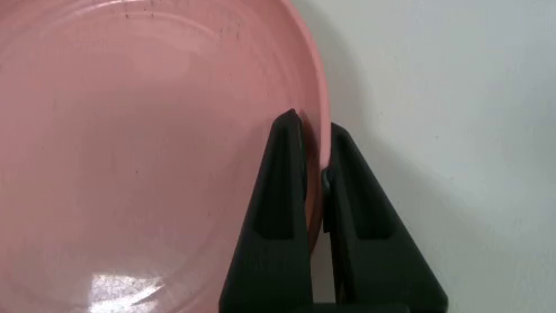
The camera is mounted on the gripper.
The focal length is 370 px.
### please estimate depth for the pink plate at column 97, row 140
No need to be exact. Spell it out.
one hundred fifty-three millimetres

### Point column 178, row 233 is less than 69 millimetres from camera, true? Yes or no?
no

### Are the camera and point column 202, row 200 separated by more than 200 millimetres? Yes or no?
no

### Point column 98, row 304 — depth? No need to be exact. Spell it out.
one hundred thirty-five millimetres

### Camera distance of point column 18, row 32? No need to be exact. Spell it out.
one hundred sixty-one millimetres

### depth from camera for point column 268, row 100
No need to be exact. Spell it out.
one hundred forty-three millimetres

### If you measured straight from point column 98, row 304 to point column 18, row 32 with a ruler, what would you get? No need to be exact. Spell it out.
one hundred twenty-three millimetres

